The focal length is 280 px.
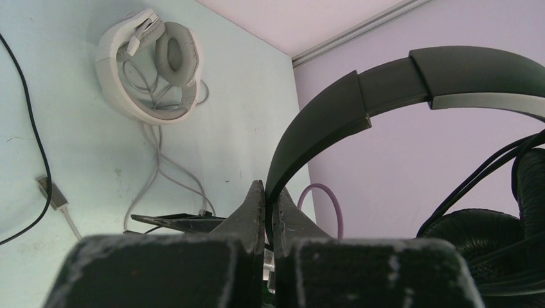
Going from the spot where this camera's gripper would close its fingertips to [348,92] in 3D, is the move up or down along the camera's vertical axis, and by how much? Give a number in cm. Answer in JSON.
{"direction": "up", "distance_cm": 3.7}

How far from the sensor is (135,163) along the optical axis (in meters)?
0.48

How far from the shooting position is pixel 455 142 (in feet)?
2.35

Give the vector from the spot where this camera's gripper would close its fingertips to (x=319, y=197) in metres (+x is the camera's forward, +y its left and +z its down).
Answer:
(0.787, -0.153, 0.129)

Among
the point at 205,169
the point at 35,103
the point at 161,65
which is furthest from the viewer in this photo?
the point at 205,169

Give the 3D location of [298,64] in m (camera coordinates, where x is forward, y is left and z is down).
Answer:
(1.029, -0.089, -0.337)

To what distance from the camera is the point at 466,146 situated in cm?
69.9

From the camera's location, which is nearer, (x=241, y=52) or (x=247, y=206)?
(x=247, y=206)

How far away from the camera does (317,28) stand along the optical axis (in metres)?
0.87

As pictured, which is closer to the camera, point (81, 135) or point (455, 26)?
point (81, 135)

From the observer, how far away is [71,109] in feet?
1.36

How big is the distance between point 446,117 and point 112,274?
854mm

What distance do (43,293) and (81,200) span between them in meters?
0.12

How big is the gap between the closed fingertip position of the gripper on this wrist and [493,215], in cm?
12.7

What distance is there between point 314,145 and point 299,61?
39.22 inches

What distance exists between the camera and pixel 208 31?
27.20 inches

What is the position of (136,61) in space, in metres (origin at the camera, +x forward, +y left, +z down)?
(0.519, 0.261, -0.176)

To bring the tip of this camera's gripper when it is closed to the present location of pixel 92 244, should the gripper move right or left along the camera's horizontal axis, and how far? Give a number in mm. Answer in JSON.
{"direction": "left", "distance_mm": 20}

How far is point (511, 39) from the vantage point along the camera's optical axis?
66.1 cm

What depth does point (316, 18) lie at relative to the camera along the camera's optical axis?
0.82 metres

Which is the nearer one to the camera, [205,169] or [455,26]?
[205,169]

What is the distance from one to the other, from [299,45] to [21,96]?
2.527ft

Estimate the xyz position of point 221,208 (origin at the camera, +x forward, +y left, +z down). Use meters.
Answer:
(0.605, 0.116, 0.119)

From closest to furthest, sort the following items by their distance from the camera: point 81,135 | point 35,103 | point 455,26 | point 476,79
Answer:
point 476,79, point 35,103, point 81,135, point 455,26

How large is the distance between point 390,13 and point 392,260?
965 mm

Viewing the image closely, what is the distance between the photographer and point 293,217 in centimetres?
9.3
